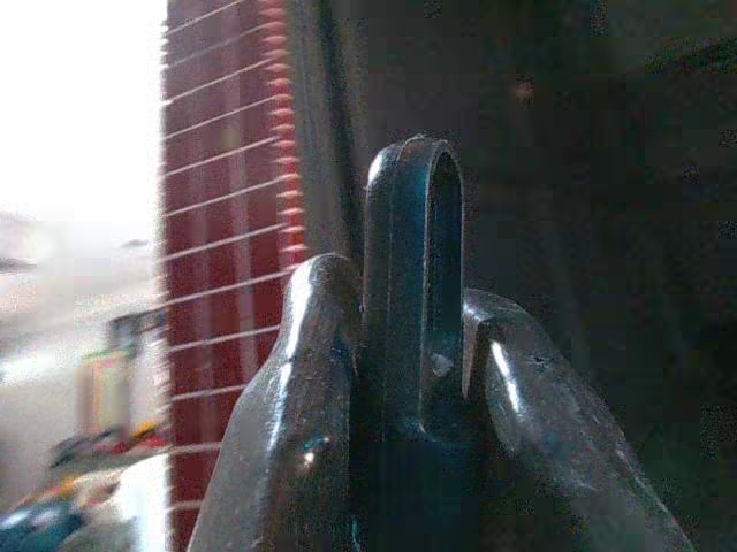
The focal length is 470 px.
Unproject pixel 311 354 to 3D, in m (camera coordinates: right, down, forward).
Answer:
(-0.008, 0.011, 0.065)

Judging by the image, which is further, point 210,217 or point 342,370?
point 210,217

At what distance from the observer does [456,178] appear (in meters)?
0.083

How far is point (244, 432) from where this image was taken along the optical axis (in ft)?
0.191

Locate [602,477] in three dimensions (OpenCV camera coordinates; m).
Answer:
(0.027, 0.023, 0.053)

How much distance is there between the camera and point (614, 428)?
6.0 centimetres

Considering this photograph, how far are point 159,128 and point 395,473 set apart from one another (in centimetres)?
60.4

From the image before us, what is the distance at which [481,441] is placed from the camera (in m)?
0.065

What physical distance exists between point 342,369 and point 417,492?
0.020m

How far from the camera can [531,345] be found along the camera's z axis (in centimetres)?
6.8

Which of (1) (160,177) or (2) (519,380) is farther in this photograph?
(1) (160,177)

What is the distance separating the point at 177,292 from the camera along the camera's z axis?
49.9 cm

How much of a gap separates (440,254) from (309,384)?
0.031m

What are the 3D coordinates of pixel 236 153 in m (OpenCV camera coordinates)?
(-0.151, -0.135, 0.525)

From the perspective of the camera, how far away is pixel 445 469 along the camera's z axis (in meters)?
0.064

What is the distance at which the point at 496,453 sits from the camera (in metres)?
0.060

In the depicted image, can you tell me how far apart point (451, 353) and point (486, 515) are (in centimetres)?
2.3

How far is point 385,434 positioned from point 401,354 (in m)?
0.012

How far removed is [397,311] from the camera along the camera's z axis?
7.2 centimetres

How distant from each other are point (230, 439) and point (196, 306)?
46.1 centimetres

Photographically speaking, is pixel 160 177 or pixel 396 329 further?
pixel 160 177
